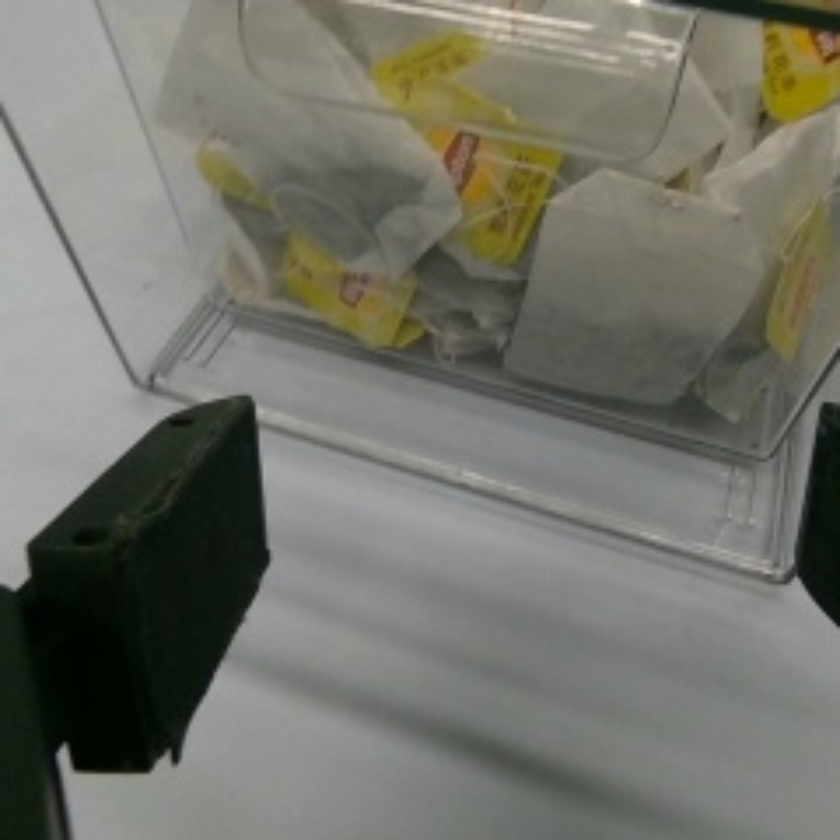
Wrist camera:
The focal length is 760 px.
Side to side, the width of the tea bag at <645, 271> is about 40 millimeters.
